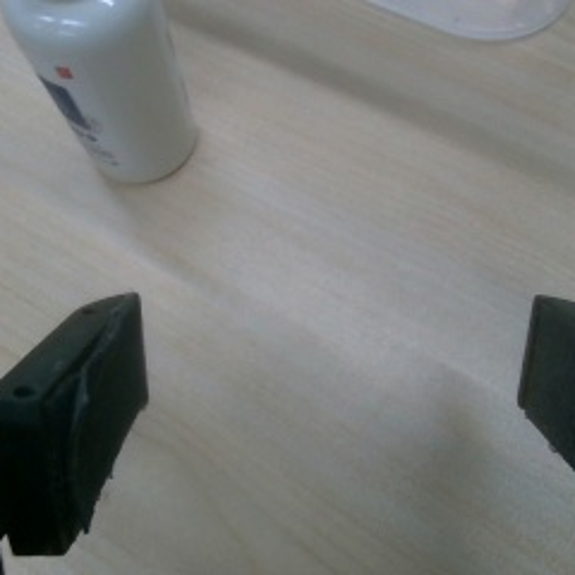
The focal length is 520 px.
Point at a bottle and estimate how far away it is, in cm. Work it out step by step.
Location: (109, 82)
Endpoints: (53, 97), (178, 63)
Span in pixels = sqrt((178 - 53)**2 + (97 - 63)**2) = 130 px
Physical span ~ 2.9 cm
Distance = focal length * physical span / span in pixels = 520 * 2.9 / 130 = 11.6 cm
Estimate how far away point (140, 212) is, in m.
0.14
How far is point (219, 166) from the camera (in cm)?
14.4
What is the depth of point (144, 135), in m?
0.12
